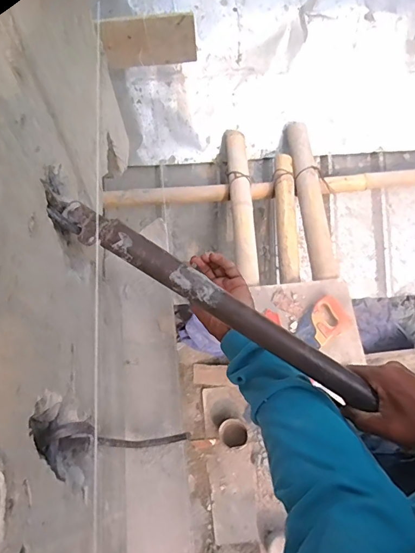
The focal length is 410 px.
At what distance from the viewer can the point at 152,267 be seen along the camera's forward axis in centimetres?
42.4

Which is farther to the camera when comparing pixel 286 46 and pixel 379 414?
pixel 286 46

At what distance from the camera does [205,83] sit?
160.1 cm

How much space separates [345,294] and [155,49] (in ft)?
3.126

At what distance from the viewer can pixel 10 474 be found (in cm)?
23.4

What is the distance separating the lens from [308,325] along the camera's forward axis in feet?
4.402

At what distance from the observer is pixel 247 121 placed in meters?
1.708

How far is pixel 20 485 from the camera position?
244 mm

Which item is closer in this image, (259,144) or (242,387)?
(242,387)

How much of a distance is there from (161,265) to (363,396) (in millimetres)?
247

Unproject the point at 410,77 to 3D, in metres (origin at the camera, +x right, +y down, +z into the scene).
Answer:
(0.831, -0.812, 1.671)

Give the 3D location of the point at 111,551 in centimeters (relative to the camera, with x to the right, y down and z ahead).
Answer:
(-9.8, 28.0, 41.8)

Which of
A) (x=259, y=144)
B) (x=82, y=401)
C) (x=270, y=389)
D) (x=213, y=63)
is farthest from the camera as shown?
(x=259, y=144)

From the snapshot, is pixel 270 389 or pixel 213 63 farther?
pixel 213 63

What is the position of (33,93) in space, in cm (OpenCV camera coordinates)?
(-16.4, -17.3, 38.6)

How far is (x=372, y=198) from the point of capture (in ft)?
5.939

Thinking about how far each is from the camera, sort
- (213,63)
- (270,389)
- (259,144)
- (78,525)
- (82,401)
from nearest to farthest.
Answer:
(78,525) → (82,401) → (270,389) → (213,63) → (259,144)

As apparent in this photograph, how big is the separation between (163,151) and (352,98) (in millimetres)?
814

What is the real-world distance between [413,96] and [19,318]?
1901mm

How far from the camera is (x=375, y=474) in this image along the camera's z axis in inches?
14.39

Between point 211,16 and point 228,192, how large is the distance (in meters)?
0.644

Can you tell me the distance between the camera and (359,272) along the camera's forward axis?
1833 millimetres

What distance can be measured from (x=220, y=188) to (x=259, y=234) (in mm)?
305
